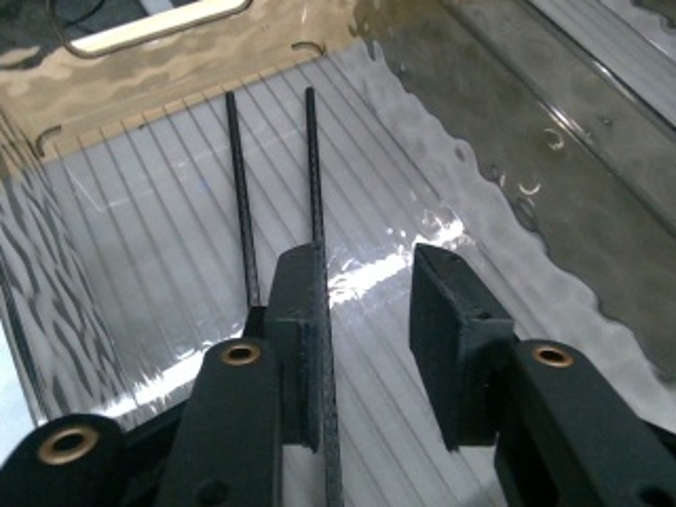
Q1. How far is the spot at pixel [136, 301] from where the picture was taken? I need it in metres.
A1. About 0.177 m from the camera.

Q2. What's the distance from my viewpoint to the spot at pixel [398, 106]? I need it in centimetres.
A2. It's roughly 21.2 cm from the lens.

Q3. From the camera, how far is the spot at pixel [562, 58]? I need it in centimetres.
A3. The spot at pixel [562, 58] sits about 15.5 cm away.

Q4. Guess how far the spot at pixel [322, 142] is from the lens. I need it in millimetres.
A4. The spot at pixel [322, 142] sits about 216 mm away.

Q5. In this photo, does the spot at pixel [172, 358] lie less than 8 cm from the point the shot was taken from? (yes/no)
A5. no

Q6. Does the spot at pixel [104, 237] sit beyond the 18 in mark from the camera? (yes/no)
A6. no

